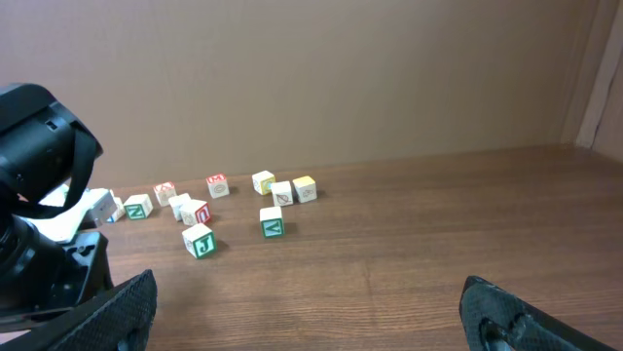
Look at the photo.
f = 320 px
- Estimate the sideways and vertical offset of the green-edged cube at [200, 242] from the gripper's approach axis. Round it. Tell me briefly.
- Move the gripper 0.14 m left and 0.18 m down.
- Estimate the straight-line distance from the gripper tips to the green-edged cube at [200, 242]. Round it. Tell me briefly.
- roughly 0.35 m
